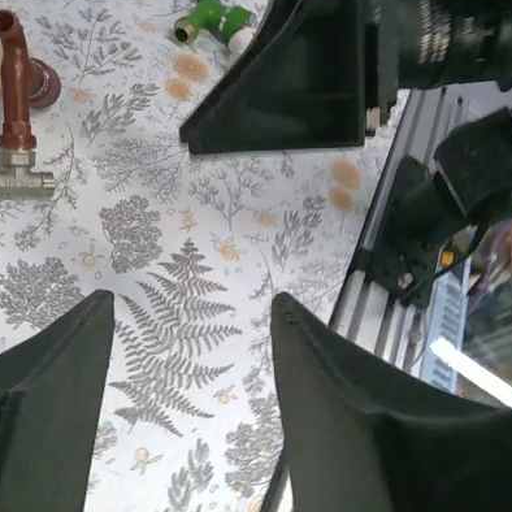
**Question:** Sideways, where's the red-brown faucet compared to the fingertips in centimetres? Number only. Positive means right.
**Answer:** -12.5

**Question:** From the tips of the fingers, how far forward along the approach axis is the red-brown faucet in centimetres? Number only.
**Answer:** 25.4

